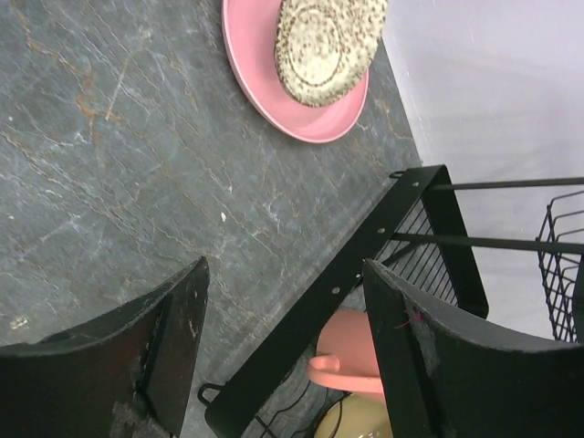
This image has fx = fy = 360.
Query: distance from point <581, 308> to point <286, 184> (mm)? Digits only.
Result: 264
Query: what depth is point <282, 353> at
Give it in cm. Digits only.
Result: 30.0
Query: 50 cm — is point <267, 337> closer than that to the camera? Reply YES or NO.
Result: YES
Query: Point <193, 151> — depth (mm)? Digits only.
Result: 311
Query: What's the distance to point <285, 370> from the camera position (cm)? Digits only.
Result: 28.0
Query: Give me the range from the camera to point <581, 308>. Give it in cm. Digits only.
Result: 23.6
